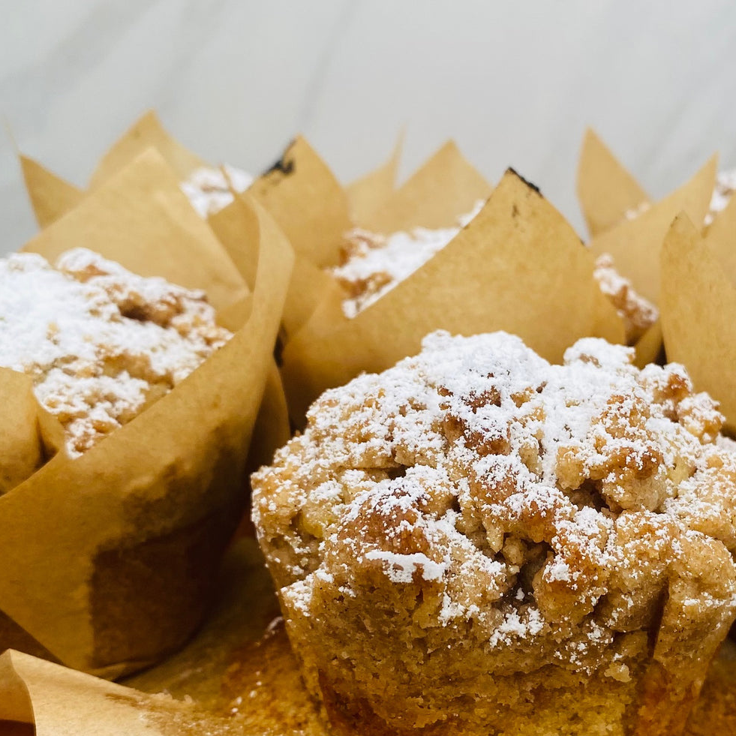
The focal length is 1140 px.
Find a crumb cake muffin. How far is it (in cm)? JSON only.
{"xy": [509, 562], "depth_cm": 17.3}
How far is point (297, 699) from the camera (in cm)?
19.8
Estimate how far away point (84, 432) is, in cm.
19.5
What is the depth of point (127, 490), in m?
0.194
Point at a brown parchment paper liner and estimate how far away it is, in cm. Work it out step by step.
Position in the image: (464, 297)
Edge pixels: (283, 365), (588, 252)
Size in pixels = √((588 - 283)² + (365 - 252)²) = 325 px
True size ≈ 6.3 cm
Depth = focal length · true size / size in pixels = 1140 · 6.3 / 325 = 22.1 cm
